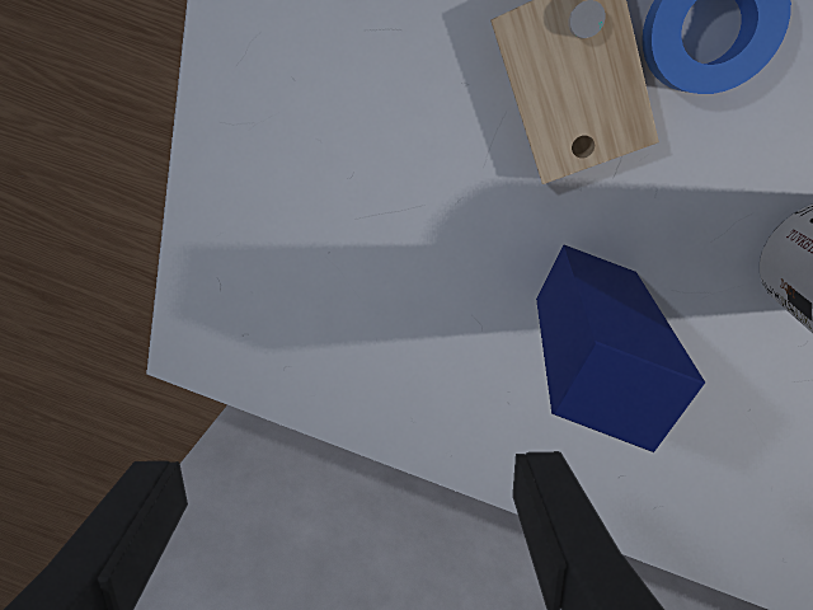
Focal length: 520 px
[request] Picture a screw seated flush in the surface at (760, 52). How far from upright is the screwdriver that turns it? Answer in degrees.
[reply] 0
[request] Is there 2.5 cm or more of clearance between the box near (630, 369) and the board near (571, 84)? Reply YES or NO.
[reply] YES
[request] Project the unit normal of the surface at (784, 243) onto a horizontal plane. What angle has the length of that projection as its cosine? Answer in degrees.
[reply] 0
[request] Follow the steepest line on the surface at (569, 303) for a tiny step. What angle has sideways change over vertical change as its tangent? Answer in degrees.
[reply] 0
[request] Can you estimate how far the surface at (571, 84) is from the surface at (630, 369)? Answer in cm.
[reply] 14.7
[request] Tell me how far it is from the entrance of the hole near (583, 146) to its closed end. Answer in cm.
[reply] 1.5
